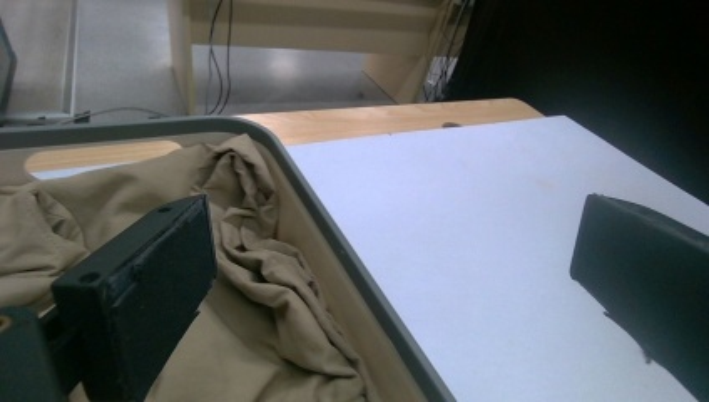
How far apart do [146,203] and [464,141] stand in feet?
1.318

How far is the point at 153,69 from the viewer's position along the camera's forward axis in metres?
1.822

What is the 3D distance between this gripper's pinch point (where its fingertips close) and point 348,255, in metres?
0.076

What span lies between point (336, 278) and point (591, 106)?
115.0cm

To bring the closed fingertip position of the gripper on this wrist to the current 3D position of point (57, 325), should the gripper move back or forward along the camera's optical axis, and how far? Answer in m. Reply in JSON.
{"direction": "back", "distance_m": 0.057}

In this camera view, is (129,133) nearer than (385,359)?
No

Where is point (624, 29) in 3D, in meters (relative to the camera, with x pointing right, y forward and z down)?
(0.710, 0.946, -0.452)

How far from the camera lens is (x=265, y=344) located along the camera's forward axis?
21.7 cm

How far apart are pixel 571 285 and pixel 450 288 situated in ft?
0.412

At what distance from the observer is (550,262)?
353mm

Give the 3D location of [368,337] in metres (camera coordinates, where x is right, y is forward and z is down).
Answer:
(0.007, 0.178, 0.067)

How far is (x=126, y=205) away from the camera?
21.8cm

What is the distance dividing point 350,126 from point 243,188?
0.289m

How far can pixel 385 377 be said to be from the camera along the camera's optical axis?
0.559 feet

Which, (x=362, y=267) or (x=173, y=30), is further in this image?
(x=173, y=30)

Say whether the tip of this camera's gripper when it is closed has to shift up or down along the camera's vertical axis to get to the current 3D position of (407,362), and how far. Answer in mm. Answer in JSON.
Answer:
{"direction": "down", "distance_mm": 67}

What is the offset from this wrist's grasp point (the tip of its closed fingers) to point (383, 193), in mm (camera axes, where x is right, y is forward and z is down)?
(20, 264, -10)

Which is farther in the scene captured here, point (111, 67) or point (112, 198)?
point (111, 67)

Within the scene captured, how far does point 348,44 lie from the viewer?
1.664 meters

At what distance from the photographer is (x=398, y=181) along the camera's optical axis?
39.6 cm

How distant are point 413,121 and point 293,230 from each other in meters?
0.375

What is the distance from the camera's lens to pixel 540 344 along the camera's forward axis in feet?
0.916

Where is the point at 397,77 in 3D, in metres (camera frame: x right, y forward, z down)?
(0.250, 2.122, -0.721)

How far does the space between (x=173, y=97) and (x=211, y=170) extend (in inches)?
66.09

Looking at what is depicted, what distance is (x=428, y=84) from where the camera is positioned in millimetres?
2002

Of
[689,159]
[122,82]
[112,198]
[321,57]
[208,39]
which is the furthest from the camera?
[321,57]

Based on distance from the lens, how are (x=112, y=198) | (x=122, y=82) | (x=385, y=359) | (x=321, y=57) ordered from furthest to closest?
(x=321, y=57) → (x=122, y=82) → (x=112, y=198) → (x=385, y=359)
